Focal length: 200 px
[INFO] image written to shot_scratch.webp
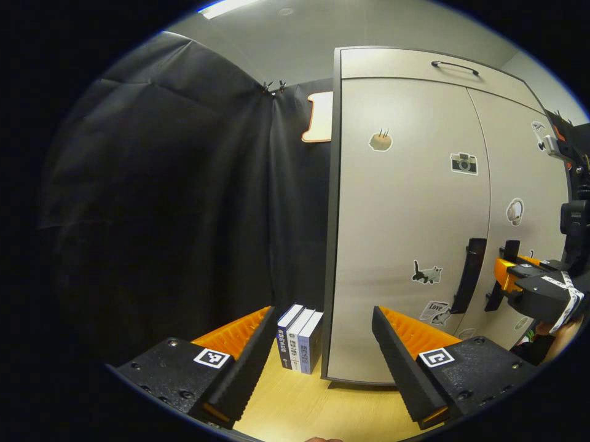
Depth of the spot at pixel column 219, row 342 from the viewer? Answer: The camera is 8.6 centimeters from the spot at pixel column 219, row 342.
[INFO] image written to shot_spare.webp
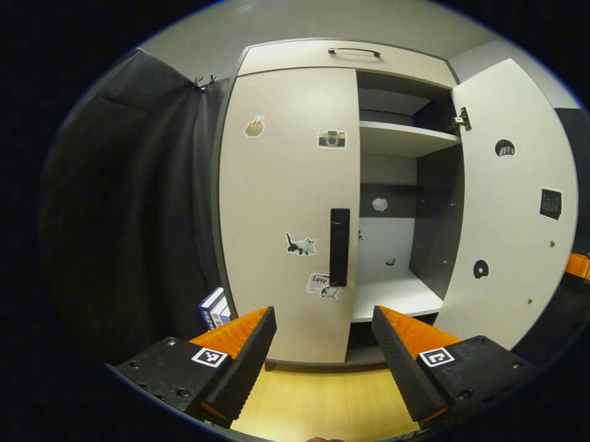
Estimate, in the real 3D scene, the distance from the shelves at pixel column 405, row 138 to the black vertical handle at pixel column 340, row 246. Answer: roughly 31.7 centimeters
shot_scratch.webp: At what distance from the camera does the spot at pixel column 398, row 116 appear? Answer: 24.4 centimeters or so.
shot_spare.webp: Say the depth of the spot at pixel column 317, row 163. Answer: Roughly 30.8 centimeters from the viewpoint.
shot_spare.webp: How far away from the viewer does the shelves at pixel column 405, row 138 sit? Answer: The depth is 35.3 centimeters.
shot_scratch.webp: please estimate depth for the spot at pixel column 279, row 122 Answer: Somewhere near 82.1 centimeters.
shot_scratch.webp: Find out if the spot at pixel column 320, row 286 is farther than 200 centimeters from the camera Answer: No.
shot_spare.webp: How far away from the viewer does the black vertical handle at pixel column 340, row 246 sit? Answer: 28.8 centimeters, roughly.
